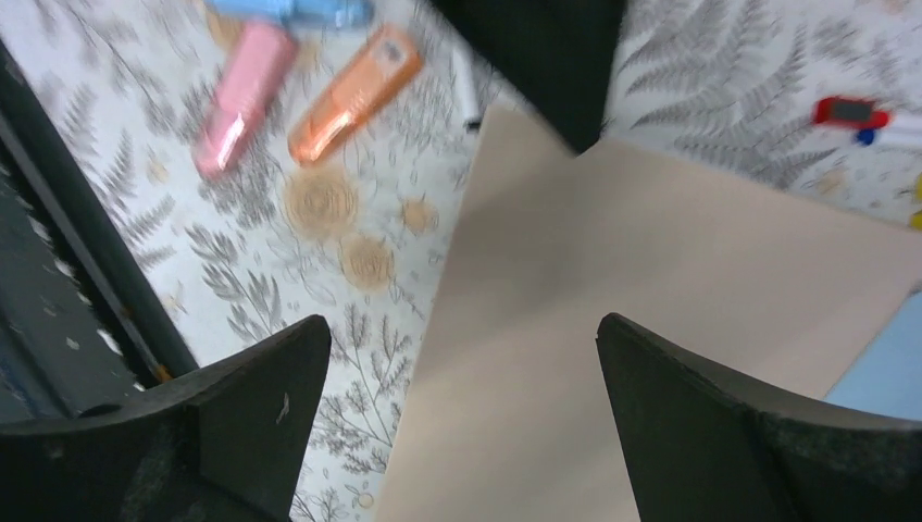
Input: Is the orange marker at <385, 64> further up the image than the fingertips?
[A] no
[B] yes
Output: B
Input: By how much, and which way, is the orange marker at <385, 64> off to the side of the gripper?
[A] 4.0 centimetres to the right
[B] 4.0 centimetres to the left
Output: B
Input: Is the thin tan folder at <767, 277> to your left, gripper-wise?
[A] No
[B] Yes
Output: A
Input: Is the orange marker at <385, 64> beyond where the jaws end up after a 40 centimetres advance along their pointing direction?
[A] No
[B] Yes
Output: A
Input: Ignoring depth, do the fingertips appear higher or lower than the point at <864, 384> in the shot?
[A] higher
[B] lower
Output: A
